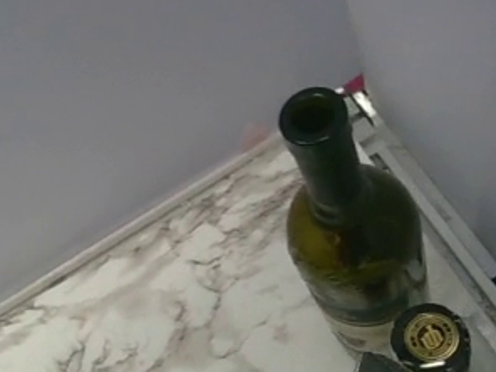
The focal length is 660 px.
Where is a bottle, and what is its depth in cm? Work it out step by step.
Position in the image: (352, 215)
Opposite edges: (290, 249), (402, 185)
Apparent size = √((402 − 290)² + (249 − 185)²) = 129 px
Actual size ≈ 6.8 cm
Distance from the camera = focal length × actual size ÷ apparent size = 660 × 6.8 ÷ 129 = 34.8 cm
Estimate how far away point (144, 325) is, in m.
0.605
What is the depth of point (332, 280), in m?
0.361
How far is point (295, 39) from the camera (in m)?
0.560
